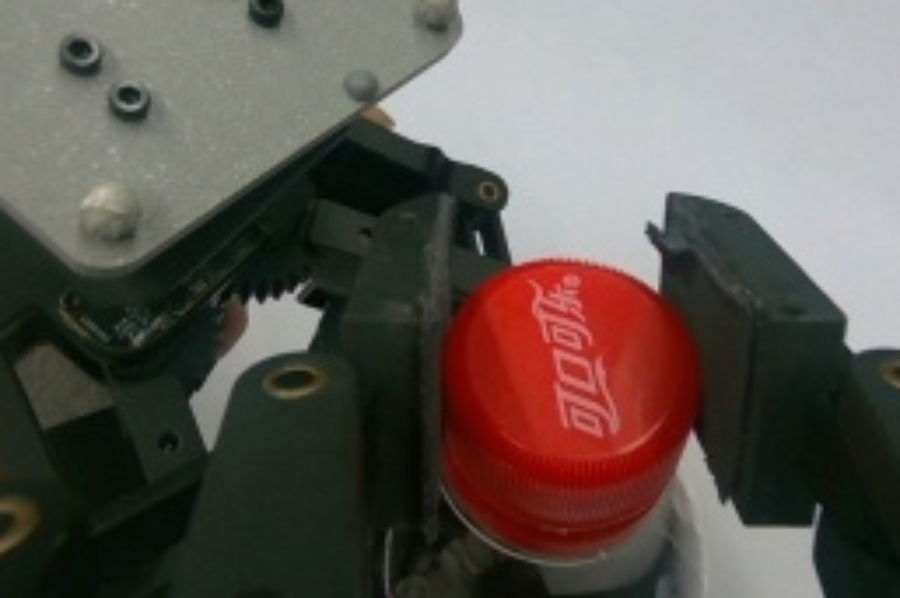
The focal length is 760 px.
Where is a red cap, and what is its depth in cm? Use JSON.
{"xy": [565, 379], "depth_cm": 9.3}
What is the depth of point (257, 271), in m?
0.145
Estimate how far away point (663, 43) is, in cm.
44.6
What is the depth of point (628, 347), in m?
0.099
